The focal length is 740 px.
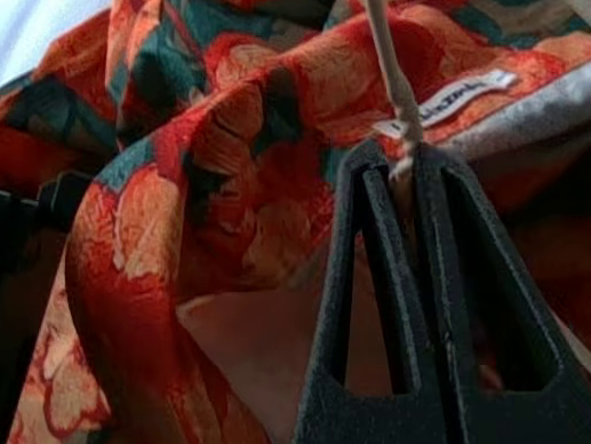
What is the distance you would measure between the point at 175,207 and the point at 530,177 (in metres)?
0.134

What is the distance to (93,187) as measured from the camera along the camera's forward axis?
0.218 m

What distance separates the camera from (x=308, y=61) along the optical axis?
9.23 inches

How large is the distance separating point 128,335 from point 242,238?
0.041m

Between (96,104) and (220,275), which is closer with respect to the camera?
(220,275)

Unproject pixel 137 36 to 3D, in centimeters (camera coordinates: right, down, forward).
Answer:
(-7.3, -8.7, 34.5)

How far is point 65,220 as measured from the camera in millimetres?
222

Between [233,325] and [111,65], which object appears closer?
[233,325]

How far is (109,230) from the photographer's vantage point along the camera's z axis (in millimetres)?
210

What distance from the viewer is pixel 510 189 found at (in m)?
0.266

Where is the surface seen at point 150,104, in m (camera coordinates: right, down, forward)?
(-0.066, -0.054, 0.339)

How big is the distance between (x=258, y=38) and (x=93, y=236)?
5.66 inches

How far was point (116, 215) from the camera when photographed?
210mm

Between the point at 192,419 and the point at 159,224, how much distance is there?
0.055 m

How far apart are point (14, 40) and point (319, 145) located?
0.328m

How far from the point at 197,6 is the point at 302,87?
115mm

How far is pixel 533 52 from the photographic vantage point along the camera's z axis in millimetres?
259

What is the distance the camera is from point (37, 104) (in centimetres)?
39.8

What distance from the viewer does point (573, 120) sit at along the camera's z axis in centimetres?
24.3

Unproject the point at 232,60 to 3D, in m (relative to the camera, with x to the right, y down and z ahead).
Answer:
(-0.027, -0.069, 0.314)

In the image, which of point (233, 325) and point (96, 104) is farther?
point (96, 104)
